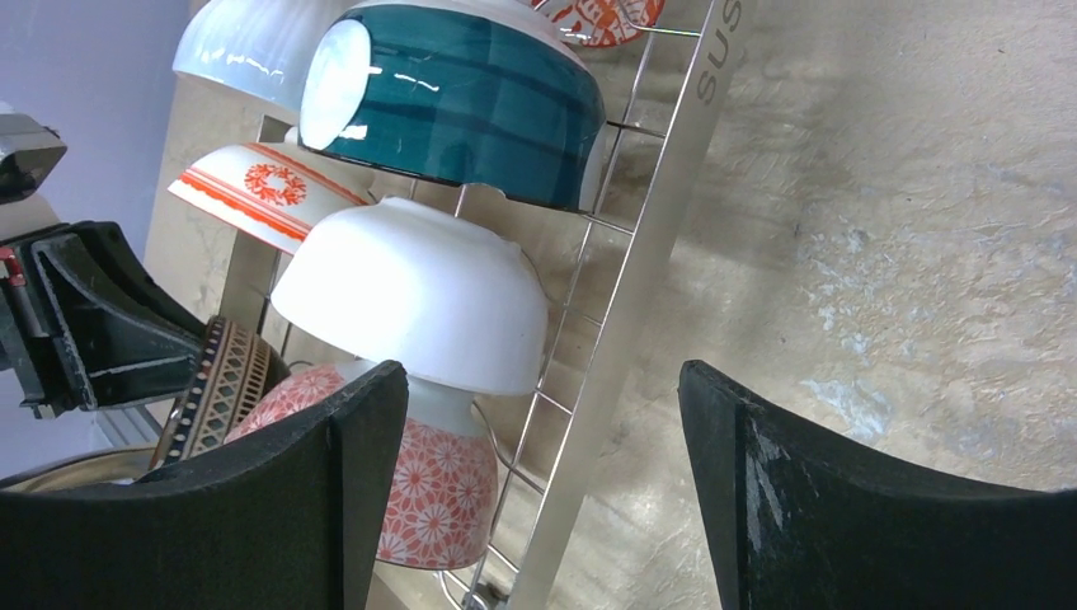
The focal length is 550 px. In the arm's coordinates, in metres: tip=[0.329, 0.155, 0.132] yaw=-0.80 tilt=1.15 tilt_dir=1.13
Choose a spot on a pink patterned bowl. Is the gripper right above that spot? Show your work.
Pink patterned bowl: at (442, 496)
Going straight down, the gripper lands at: (711, 375)
Error right in the picture ≈ -0.062 m
Error up in the picture ≈ -0.043 m
Picture right, in the arm's axes = (cos(yaw), sin(yaw)) = (cos(-0.80), sin(-0.80)) = (0.697, -0.717)
Picture up, in the arm's axes = (-sin(yaw), cos(yaw)) = (0.717, 0.697)
Move = error right * picture right + error up * picture up = -0.062 * (0.697, -0.717) + (-0.043) * (0.717, 0.697) = (-0.074, 0.014) m
Target = tip + move = (0.329, 0.155) + (-0.074, 0.014) = (0.255, 0.169) m
Length of the move = sqrt((-0.074)^2 + 0.014^2) = 0.075 m
Lined up (within 0.02 m)? 0.075 >= 0.02, so no
